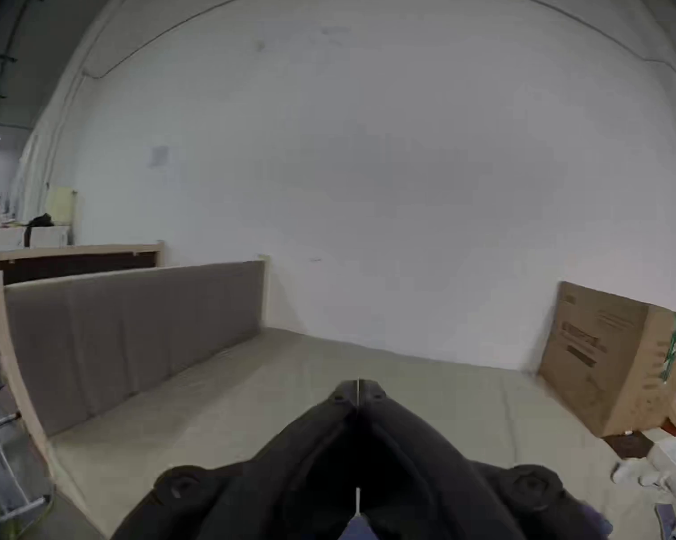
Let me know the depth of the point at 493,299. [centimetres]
approximately 104.9 cm
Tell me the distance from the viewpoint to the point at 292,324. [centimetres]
approximately 133.6 cm
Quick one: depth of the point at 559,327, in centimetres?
approximately 92.0 cm
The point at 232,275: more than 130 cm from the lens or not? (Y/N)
N
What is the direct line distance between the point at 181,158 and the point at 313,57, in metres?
approximately 1.132 m
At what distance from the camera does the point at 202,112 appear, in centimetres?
approximately 146.1 cm
